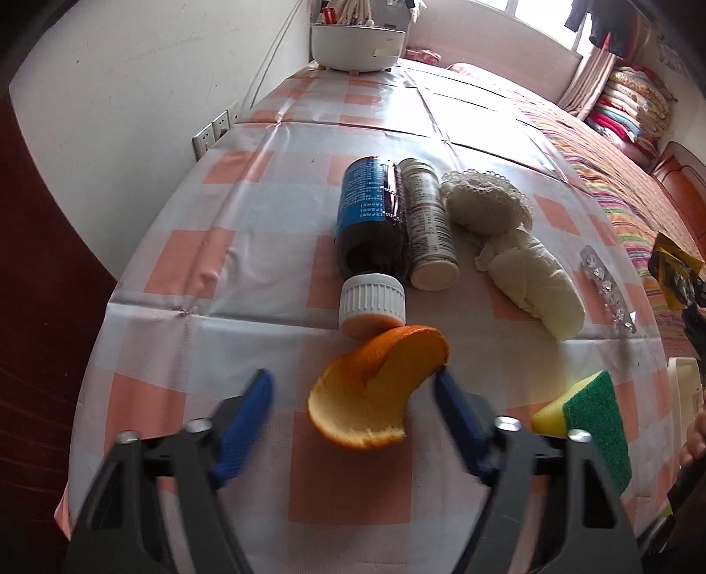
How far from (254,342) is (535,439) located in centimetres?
13.1

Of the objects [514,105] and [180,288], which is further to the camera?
[514,105]

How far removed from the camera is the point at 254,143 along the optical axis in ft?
0.768

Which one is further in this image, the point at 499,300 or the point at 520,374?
the point at 499,300

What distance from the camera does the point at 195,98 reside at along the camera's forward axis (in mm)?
392

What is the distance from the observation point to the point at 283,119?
26.9 centimetres

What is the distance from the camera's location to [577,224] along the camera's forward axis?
0.232 metres

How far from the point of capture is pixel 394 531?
91mm

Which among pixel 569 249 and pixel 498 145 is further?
pixel 498 145

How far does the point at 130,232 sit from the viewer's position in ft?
1.118

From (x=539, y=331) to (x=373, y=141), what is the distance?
23.8 centimetres

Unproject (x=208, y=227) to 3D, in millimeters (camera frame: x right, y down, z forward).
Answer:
(-104, -52, 171)

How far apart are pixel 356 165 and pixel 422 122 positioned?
0.228 metres

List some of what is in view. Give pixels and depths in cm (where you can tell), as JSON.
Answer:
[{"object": "orange peel", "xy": [380, 389], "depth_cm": 10.0}, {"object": "slimmer white bottle", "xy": [428, 230], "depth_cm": 14.8}, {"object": "blister strip", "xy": [607, 289]}, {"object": "dark bottle", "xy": [373, 221], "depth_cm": 12.9}, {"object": "yellow-and-green sponge", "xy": [587, 420]}, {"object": "worktop", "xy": [274, 261], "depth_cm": 16.0}]

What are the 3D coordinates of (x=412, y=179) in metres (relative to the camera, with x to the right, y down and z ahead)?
(0.042, -0.085, 0.175)

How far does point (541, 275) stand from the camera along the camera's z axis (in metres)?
0.139

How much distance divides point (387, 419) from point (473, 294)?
0.103 meters

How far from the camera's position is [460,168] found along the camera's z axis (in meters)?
0.244
